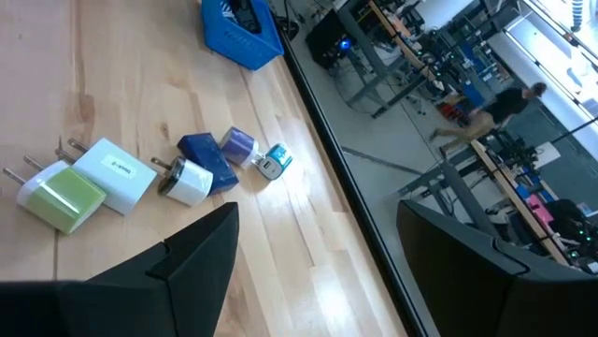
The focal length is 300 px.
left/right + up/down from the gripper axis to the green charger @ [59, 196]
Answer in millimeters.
left by 152 mm, down by 23 mm

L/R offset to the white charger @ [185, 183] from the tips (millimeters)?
left by 101 mm

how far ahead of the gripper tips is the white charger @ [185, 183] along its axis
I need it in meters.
0.128 m

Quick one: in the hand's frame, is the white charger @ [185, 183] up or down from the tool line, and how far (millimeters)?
down by 44 mm

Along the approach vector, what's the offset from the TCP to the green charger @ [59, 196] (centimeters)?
6.4 cm

